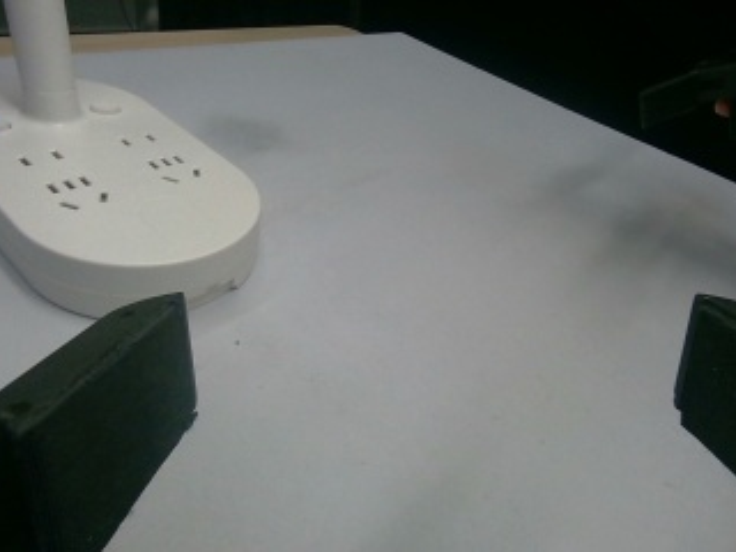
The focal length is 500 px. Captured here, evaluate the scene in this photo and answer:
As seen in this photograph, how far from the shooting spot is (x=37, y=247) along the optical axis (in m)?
0.183

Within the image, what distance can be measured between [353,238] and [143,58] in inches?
10.62

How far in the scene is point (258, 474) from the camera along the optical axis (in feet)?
0.532

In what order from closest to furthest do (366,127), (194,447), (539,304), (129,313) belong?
(129,313) < (194,447) < (539,304) < (366,127)

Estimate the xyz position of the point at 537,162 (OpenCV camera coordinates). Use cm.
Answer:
(14.6, -9.8, 42.2)

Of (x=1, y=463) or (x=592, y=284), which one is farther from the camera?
(x=592, y=284)

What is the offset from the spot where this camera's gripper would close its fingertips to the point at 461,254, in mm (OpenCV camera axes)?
(39, -19, 174)

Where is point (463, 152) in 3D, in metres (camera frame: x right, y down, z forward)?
(0.078, -0.100, 0.401)

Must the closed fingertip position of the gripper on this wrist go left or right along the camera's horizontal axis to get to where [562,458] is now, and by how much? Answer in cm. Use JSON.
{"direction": "right", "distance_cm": 6.1}

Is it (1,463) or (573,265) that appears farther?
(573,265)

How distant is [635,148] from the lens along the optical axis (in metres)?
0.515

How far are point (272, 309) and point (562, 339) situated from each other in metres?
0.143

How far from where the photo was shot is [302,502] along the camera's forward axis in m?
0.158

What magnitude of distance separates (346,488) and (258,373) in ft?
0.182

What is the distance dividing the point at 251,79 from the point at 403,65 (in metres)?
0.201

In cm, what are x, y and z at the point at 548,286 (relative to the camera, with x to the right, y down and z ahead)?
(10.3, 0.6, 28.1)

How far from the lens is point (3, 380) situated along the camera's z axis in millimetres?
169

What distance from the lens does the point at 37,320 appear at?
0.191m

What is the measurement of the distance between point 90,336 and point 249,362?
12.3cm

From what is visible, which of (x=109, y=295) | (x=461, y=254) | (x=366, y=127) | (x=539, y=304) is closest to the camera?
(x=109, y=295)

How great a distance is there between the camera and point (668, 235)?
0.368 meters

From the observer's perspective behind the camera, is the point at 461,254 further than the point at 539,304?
Yes

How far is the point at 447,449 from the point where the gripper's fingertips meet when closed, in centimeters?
9.4

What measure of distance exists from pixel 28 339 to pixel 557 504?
200 mm

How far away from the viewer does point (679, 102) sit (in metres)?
0.318

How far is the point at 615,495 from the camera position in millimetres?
183

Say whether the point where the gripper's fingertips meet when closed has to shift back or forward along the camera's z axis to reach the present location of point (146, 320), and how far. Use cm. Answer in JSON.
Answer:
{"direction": "back", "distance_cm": 3.2}
